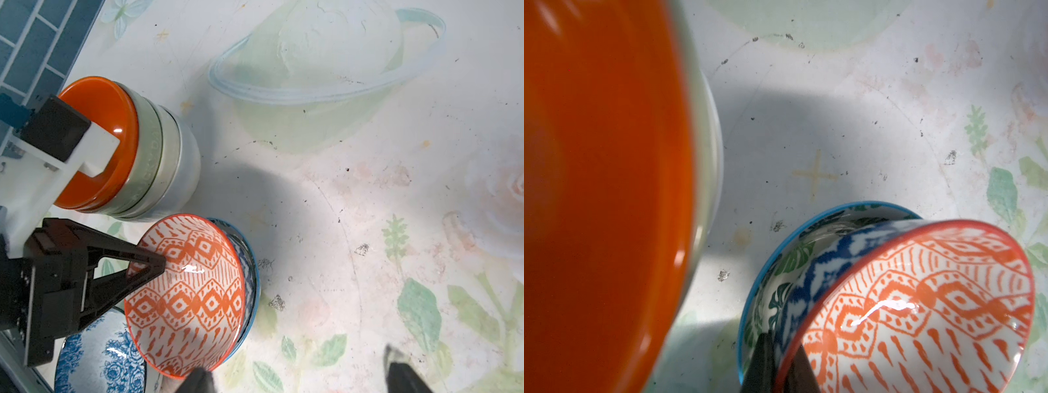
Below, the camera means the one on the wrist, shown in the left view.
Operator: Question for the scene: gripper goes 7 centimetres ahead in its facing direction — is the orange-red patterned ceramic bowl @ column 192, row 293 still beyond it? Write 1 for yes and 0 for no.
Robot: 1
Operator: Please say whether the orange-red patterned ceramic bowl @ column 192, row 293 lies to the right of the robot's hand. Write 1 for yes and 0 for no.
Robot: 0
